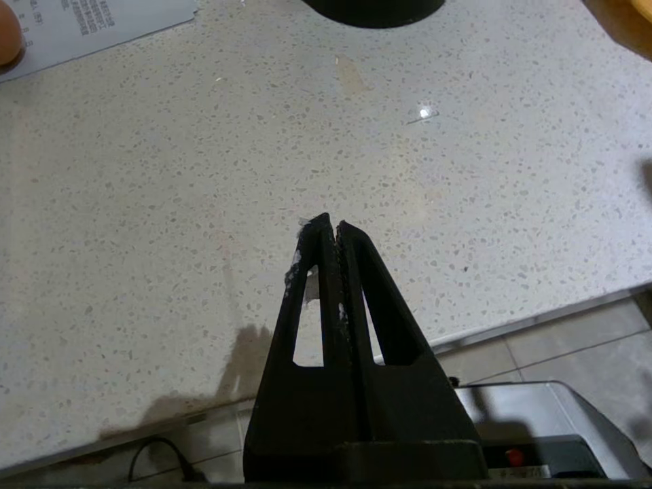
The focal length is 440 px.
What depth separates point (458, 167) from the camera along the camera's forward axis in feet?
1.009

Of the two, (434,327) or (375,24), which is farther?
(375,24)

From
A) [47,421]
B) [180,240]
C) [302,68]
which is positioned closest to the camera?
[47,421]

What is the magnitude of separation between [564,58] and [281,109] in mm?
221

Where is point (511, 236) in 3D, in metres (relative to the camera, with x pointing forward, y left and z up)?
(0.287, -0.116, 0.005)

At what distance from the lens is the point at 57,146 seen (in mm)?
311

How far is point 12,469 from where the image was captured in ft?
0.739

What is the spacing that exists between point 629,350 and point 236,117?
1167 mm

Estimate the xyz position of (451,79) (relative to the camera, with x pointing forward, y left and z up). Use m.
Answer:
(0.337, -0.093, 0.123)

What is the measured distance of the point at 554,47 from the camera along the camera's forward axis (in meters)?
0.355

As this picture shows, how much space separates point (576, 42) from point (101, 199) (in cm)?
37.8

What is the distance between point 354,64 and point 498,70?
0.108 m

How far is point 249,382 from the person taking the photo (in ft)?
0.800

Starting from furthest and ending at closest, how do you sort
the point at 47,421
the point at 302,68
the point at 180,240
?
1. the point at 302,68
2. the point at 180,240
3. the point at 47,421

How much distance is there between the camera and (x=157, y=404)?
0.237 metres

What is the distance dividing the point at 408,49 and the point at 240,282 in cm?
22.4

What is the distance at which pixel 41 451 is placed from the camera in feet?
0.738

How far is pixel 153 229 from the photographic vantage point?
0.931ft

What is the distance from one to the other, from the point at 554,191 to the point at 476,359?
2.789ft

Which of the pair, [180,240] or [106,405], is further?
[180,240]

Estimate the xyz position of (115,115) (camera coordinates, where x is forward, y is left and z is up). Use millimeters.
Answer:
(323, 160, 98)

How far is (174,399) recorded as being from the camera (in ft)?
0.782

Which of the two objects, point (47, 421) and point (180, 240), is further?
point (180, 240)
